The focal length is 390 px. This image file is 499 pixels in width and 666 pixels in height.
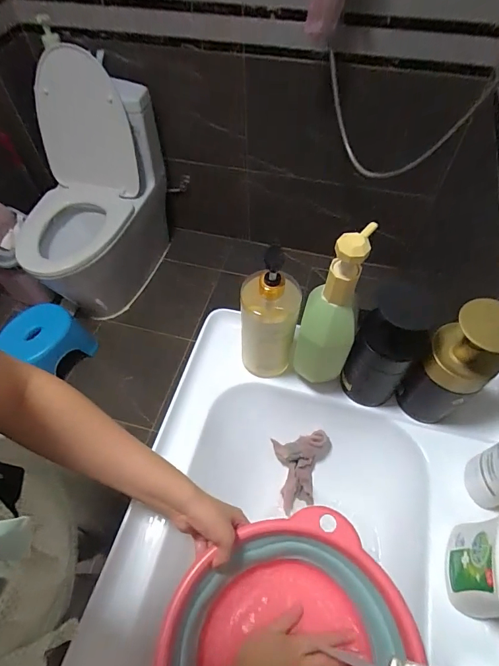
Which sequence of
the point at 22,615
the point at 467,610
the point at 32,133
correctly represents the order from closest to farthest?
the point at 22,615
the point at 467,610
the point at 32,133

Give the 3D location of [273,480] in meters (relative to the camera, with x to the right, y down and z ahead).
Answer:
(0.041, 0.254, 0.651)

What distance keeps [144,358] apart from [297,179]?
1028mm

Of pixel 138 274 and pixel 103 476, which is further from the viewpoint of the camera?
pixel 138 274

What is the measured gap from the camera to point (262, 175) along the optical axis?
1.727 m

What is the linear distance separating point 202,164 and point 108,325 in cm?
82.4

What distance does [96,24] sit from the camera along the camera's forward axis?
158.1 cm

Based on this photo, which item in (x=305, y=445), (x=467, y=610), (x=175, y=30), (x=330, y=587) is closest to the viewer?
(x=467, y=610)

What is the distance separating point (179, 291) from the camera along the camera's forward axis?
1.913 metres

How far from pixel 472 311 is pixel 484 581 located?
27.7cm

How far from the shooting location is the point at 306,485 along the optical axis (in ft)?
2.030

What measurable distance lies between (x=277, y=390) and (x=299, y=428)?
7.8 centimetres

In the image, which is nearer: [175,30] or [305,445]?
[305,445]

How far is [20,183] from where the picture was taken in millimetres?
1619

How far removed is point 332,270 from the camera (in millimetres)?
412

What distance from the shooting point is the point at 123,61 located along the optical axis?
57.76 inches

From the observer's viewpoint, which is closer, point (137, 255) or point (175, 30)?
point (175, 30)

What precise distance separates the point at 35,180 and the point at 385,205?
139.8cm

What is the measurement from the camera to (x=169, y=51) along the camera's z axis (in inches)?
60.88

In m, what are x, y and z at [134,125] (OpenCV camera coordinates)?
(-0.420, -0.758, 1.448)

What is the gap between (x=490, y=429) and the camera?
536 millimetres

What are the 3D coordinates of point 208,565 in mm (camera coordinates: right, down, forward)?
(-47, 270, 436)

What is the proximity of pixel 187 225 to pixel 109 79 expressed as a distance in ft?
2.339
